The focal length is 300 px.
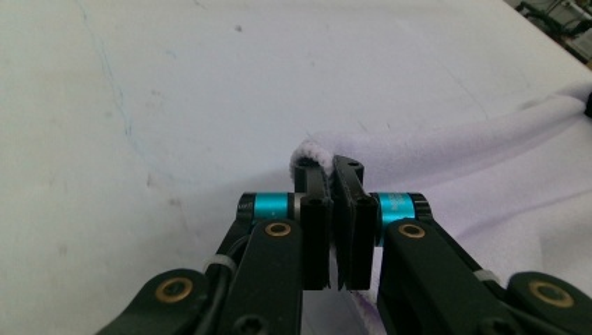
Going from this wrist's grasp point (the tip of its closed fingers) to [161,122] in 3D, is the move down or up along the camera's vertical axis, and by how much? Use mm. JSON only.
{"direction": "up", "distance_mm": 30}

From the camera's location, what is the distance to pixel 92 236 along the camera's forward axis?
0.371ft

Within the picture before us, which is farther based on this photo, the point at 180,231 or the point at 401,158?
the point at 401,158

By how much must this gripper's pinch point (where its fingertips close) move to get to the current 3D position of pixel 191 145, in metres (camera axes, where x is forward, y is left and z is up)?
(0.036, 0.061, 0.018)

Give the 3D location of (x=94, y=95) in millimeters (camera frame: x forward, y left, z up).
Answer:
(147, 99, 35)

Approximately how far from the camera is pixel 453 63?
11.96 inches

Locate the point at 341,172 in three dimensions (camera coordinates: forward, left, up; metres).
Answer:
(0.097, -0.014, -0.002)

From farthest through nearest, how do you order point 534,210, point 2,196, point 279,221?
1. point 534,210
2. point 2,196
3. point 279,221

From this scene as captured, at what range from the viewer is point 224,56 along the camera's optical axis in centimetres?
19.5

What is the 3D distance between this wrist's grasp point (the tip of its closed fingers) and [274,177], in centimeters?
4.7

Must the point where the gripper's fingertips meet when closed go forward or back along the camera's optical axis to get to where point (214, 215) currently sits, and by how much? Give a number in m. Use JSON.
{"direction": "forward", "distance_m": 0.020}

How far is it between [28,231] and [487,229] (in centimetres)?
22.5

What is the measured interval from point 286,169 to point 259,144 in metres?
0.021

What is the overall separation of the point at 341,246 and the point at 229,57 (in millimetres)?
155

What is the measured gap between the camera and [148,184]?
131 millimetres

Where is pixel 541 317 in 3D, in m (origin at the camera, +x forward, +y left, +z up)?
(0.050, -0.040, -0.025)

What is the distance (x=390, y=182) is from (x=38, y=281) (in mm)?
165

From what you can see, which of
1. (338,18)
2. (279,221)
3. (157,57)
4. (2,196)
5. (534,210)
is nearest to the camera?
(279,221)

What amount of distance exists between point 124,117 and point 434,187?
178 millimetres

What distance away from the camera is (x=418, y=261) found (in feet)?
0.200

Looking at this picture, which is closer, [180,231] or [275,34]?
[180,231]

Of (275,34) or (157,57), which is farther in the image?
(275,34)

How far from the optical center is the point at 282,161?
163mm

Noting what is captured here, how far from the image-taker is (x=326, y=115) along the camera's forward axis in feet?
0.642

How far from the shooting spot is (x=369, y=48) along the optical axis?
0.264 m

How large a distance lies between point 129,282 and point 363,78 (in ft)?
0.660

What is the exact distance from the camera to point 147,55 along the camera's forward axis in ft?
0.570
